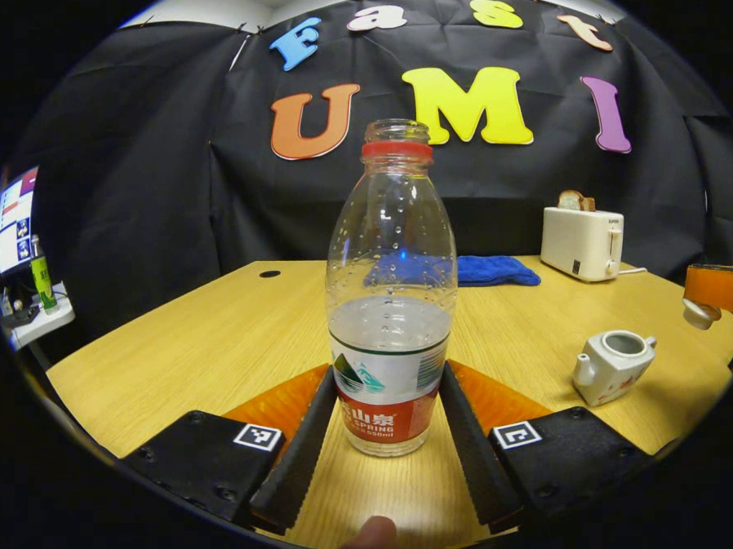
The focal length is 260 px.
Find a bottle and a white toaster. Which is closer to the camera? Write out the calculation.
Bottle: at (391, 274), depth ≈ 9.5 cm
White toaster: at (579, 232), depth ≈ 39.4 cm
Depths: 9.5 < 39.4
Answer: bottle
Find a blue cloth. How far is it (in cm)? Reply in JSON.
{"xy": [489, 270], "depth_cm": 45.9}
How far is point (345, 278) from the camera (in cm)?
9.9
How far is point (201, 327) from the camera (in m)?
0.287
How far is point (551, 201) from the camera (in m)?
0.545
